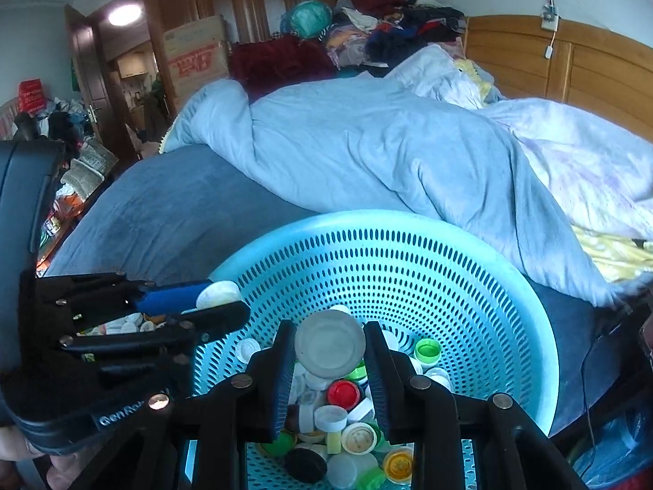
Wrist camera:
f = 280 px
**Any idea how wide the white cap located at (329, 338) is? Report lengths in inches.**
1.1 in

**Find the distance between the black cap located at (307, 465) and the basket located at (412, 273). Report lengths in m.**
0.251 m

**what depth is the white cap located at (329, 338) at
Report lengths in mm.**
114 mm

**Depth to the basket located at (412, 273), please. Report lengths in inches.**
13.3 in

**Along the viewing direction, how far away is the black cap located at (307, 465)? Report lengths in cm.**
19.9 cm

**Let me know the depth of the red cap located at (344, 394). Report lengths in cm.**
24.4 cm

